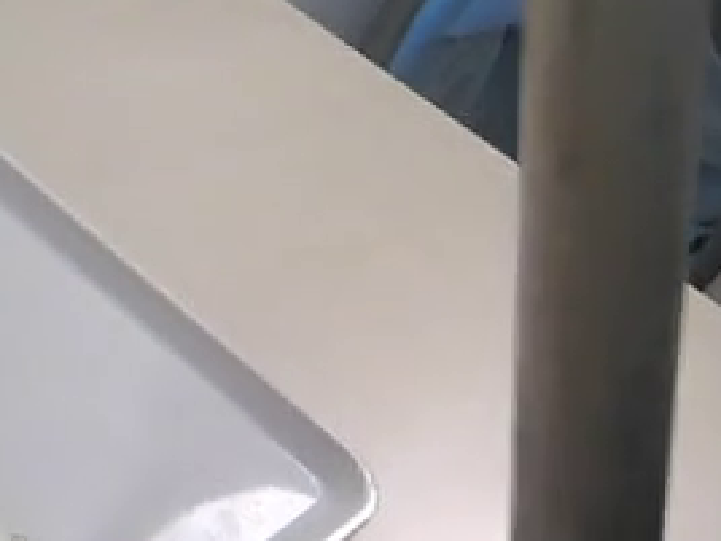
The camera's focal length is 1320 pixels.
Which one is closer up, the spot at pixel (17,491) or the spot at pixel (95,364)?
The spot at pixel (17,491).

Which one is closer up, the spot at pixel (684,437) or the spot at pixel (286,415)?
The spot at pixel (286,415).

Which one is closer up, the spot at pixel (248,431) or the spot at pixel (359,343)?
The spot at pixel (248,431).

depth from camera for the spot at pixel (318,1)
1409 mm.

